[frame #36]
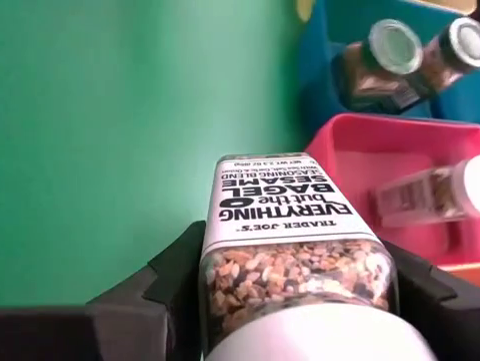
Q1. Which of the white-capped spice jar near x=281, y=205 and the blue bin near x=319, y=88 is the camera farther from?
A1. The blue bin

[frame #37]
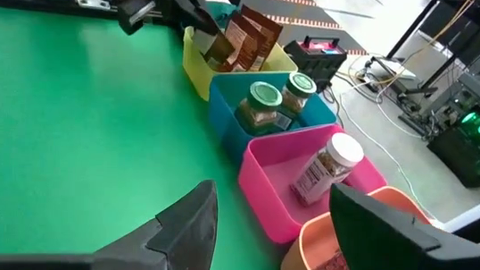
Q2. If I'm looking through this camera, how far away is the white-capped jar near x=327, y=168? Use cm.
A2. Around 36.3 cm

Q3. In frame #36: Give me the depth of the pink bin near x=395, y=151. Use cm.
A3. Around 33.6 cm

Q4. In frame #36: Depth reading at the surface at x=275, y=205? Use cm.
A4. Around 9.0 cm

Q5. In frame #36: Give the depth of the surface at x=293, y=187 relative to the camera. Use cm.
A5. Around 10.2 cm

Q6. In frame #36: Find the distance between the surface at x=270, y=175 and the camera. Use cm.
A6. Around 11.3 cm

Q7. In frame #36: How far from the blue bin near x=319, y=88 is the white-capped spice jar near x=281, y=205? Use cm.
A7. Around 22.2 cm

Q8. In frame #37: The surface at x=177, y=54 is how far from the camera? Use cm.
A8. Around 55.0 cm

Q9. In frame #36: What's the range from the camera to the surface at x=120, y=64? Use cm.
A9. Around 28.6 cm

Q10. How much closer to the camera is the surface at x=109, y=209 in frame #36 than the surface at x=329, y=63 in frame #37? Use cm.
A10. 179.9 cm

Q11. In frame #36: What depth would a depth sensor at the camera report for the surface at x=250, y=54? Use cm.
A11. Around 32.4 cm

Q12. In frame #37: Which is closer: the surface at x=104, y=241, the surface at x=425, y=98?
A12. The surface at x=104, y=241

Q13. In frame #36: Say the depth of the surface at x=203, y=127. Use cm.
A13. Around 29.4 cm

